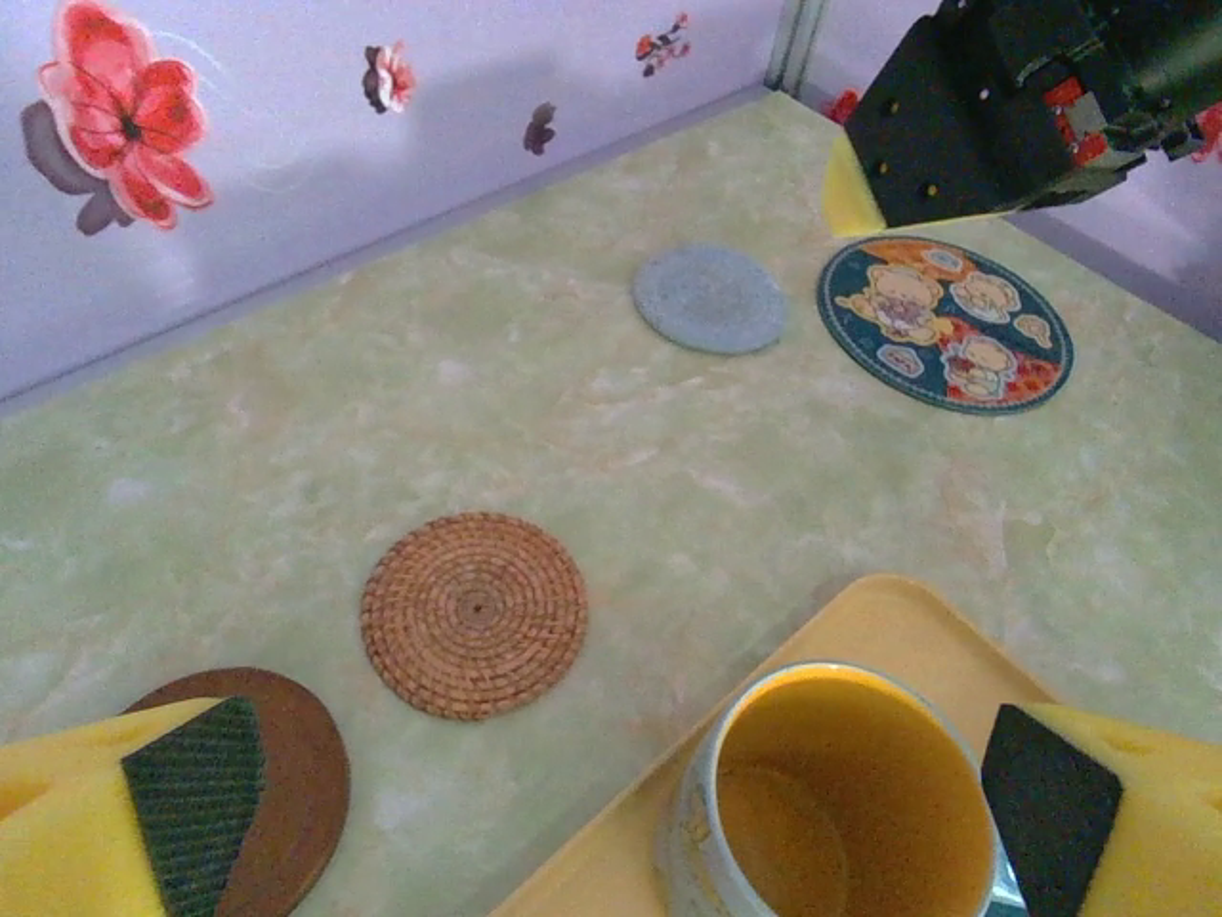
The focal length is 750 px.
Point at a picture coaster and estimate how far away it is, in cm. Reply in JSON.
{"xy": [944, 321], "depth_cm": 53.2}
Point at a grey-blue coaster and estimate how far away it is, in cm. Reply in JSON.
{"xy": [709, 298], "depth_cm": 51.7}
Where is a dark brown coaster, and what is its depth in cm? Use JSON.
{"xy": [287, 765], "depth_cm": 30.7}
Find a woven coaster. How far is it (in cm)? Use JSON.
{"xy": [474, 616], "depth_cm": 36.0}
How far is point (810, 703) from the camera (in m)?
0.261
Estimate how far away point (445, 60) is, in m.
0.498
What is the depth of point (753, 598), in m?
0.386
